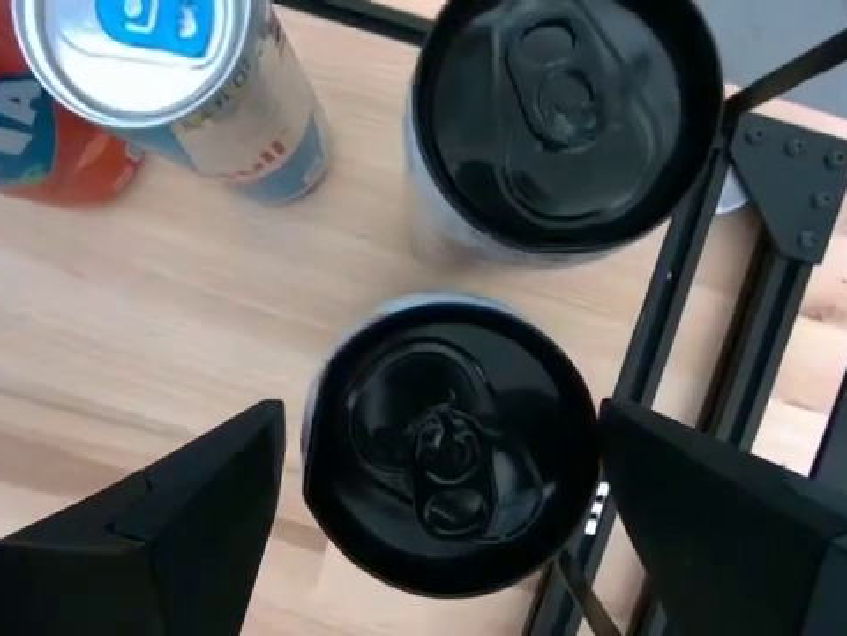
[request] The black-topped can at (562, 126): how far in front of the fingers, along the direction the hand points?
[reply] 0.012 m.
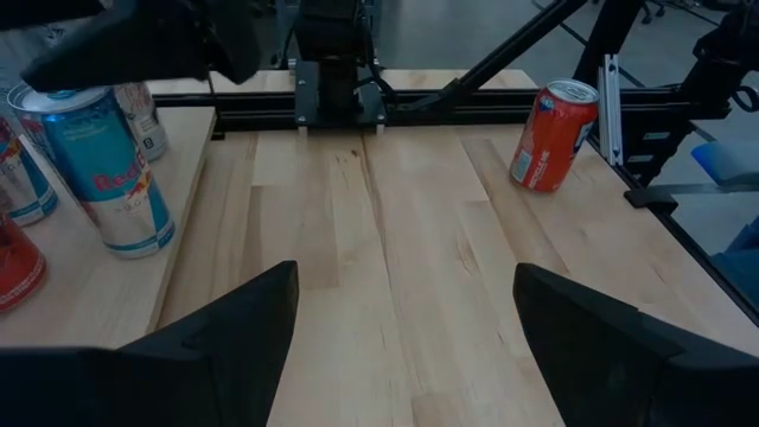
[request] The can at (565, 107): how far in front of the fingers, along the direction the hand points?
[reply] 0.312 m.
